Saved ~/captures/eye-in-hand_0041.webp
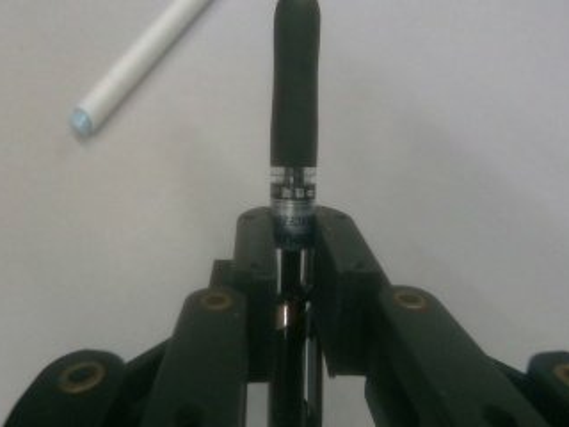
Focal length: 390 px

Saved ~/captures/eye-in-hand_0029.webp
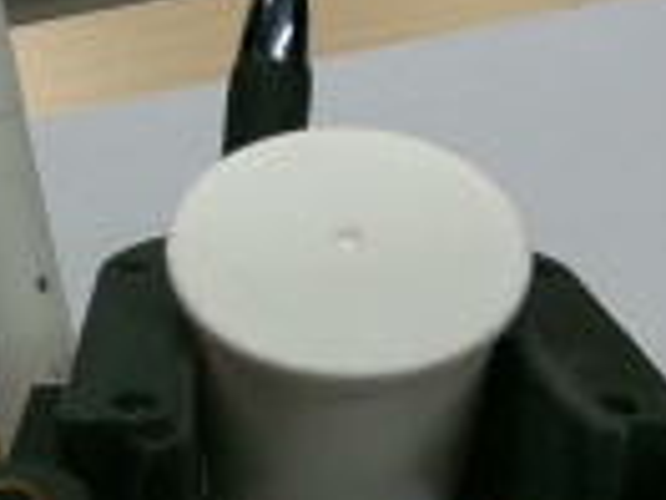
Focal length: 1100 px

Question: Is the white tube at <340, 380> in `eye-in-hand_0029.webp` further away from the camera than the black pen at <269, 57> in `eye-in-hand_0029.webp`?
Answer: Nope

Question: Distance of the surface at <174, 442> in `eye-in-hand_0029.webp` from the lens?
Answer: 0.072 metres

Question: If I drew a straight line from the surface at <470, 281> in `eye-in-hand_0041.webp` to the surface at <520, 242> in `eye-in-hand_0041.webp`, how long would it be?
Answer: 0.028 metres

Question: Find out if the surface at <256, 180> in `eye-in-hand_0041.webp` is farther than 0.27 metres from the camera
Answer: Nope

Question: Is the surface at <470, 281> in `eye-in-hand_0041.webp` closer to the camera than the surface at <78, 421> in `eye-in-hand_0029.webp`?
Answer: Nope

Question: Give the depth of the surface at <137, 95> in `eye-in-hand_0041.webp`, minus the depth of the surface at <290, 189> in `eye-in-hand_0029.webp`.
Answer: 0.090 metres

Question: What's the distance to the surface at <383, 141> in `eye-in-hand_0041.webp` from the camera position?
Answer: 0.180 metres

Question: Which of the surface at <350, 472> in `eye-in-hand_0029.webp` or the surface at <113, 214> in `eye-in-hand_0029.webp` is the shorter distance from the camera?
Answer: The surface at <350, 472> in `eye-in-hand_0029.webp`

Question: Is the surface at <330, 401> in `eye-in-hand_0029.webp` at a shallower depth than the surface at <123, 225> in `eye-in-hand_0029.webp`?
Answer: Yep

